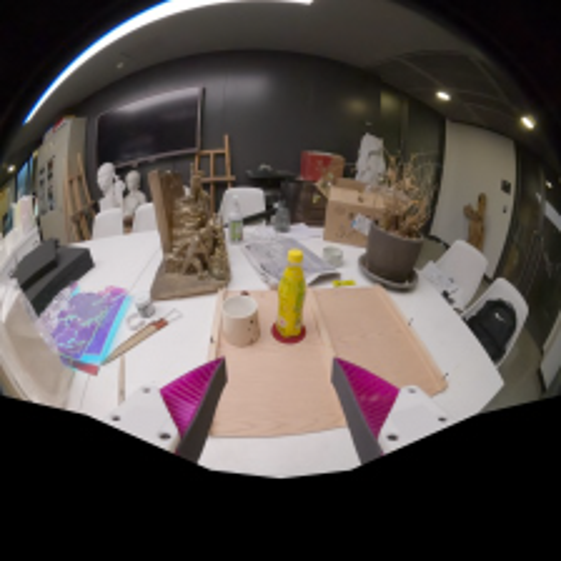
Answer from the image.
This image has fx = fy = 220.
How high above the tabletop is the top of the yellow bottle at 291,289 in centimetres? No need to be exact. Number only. 23
